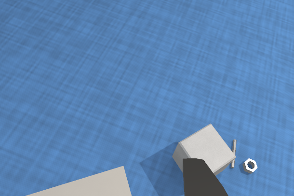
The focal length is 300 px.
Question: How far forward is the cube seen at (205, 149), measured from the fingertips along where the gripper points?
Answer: Roughly 0.133 m

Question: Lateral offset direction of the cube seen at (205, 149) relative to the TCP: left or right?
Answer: Right

